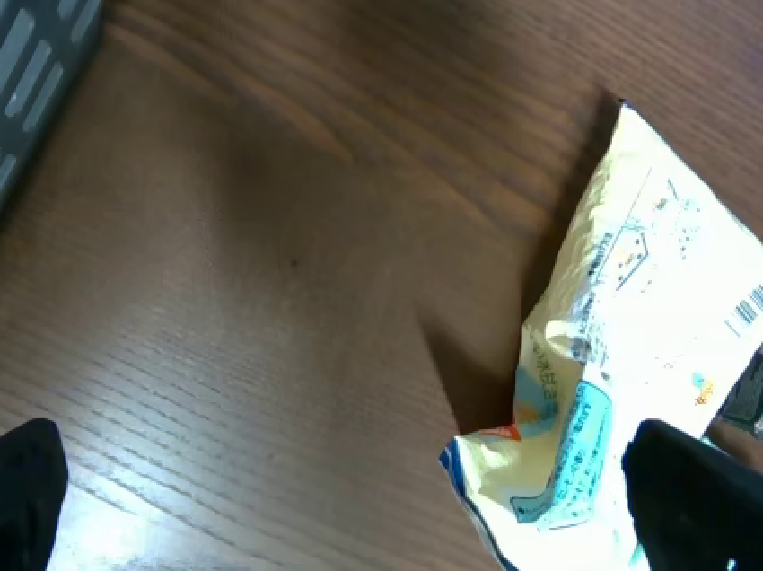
Is the separation between the yellow-white pouch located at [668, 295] and the tool tip below 10 cm? Answer yes or no.
no
In this picture, the small barcode located at [744, 313] is left of the gripper or right?
right
Tell me the along-axis distance from the gripper's tips to the small barcode located at [744, 313]. Report lengths in centimeters.
15.3 cm
